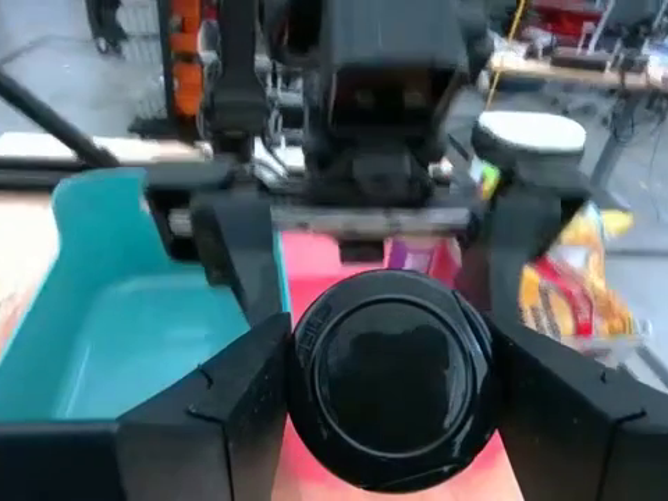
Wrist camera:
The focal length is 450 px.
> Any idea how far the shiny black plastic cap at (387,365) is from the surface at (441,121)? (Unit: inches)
4.9 inches.
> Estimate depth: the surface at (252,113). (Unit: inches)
22.1 inches.
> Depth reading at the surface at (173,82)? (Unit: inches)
95.2 inches.
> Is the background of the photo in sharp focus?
No, the background appears blurred.
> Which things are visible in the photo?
The photo shows a round, glossy black object held between dark gripper fingers, an open plastic bin, a pink surface, colourful packaging, black robotic equipment and a cluttered table in the background.
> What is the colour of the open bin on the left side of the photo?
Teal or turquoise.
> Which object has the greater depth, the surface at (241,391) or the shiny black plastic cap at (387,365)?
The shiny black plastic cap at (387,365).
